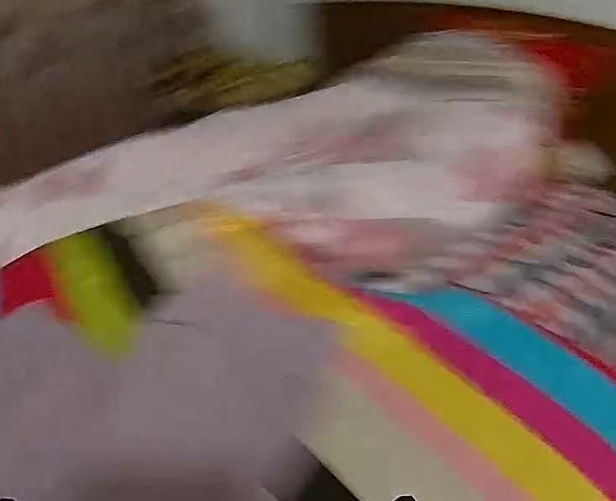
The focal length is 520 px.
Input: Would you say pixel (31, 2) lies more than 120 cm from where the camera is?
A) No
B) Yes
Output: B
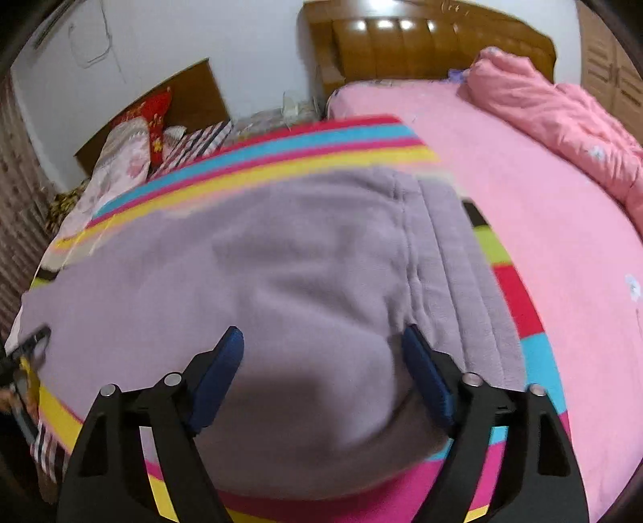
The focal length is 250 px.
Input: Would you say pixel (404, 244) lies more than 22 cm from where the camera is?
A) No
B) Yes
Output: A
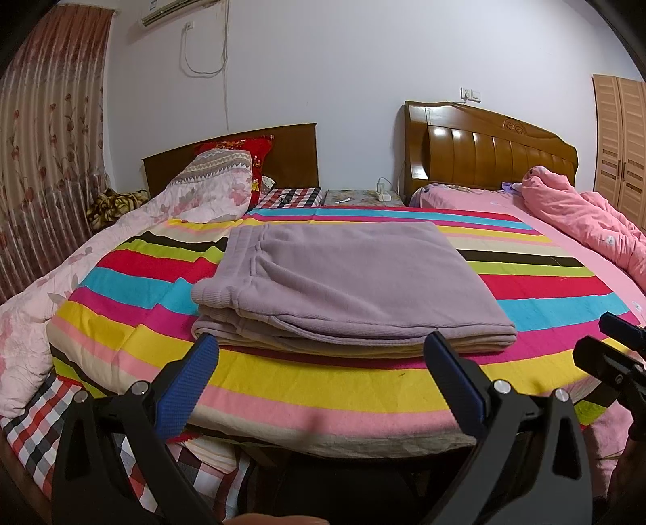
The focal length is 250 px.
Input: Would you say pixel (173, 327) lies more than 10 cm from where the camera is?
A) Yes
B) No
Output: A
